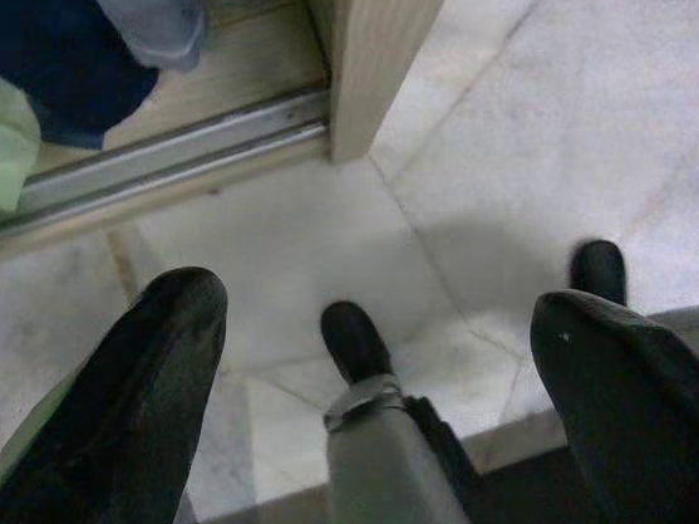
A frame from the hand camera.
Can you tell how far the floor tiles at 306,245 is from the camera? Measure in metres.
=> 0.654 metres
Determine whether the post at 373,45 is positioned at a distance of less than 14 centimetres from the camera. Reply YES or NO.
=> NO
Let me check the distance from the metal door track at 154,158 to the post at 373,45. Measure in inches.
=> 15.2 inches
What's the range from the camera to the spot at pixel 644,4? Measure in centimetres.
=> 66.2 centimetres
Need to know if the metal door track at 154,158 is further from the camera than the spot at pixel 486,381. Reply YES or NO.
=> NO
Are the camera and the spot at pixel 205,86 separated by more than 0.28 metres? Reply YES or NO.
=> YES
